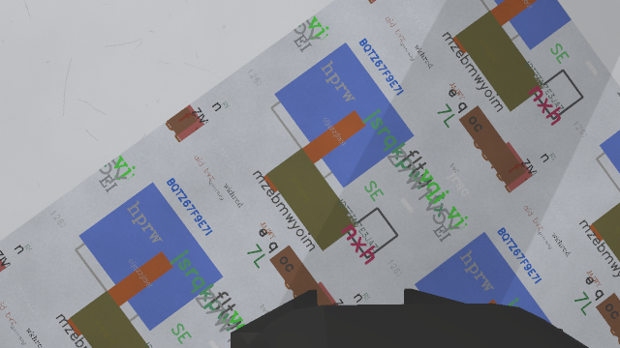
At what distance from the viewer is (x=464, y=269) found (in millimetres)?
148

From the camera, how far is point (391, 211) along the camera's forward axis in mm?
147

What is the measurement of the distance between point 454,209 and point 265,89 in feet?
0.313

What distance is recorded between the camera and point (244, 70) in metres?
0.146

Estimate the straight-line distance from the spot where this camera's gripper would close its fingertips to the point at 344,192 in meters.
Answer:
0.045

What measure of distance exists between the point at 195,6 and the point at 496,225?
159mm

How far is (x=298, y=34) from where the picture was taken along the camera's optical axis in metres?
0.147

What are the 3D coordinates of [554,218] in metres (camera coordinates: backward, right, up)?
(-0.149, 0.106, -0.019)

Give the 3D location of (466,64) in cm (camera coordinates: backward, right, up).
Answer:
(-14.9, 6.7, 4.7)

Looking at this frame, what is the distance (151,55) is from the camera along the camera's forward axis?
0.145m

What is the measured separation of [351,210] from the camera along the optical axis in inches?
5.78

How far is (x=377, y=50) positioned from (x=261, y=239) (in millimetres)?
94

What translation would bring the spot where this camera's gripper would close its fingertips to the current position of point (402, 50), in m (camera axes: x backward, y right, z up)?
(-0.008, 0.019, 0.105)

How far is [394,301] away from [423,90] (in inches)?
3.58

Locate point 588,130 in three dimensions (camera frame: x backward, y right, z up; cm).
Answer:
(-15.0, 12.1, 1.9)

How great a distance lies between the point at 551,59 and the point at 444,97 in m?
0.050

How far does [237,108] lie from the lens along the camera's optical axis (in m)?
0.146

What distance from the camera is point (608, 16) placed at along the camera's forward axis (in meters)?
0.151

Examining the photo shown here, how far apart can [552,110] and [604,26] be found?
0.044 meters

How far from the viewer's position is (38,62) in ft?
0.473
